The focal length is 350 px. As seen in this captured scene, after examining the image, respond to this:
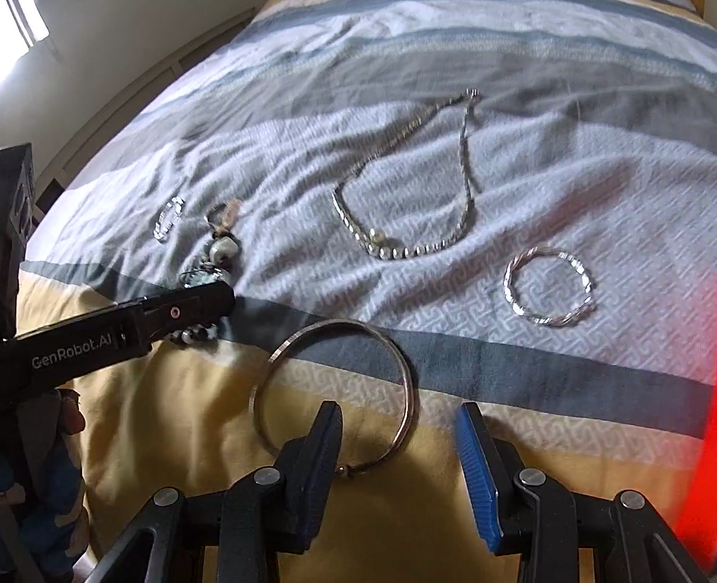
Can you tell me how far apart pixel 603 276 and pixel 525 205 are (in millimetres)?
55

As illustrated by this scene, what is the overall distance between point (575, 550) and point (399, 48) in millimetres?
455

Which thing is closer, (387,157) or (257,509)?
(257,509)

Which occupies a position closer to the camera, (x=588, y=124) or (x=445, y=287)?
(x=445, y=287)

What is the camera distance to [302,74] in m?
0.364

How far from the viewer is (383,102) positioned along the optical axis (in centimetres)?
25.1

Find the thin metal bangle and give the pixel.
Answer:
(335, 389)

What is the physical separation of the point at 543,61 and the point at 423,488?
1.189 feet

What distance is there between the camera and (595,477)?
84 millimetres

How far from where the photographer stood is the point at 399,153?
0.685 ft

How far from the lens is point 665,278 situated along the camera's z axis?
0.112m

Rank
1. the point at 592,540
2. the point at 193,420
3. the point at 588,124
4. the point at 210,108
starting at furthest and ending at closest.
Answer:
the point at 210,108, the point at 588,124, the point at 193,420, the point at 592,540

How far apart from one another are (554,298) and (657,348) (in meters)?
0.051

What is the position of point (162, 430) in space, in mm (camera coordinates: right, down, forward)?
(-103, 67, 146)

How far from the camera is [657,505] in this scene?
2.68 inches

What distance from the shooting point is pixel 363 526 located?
10.3cm

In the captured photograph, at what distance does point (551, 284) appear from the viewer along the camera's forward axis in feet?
0.431

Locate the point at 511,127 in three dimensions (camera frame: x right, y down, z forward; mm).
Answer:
(98, -112, 196)
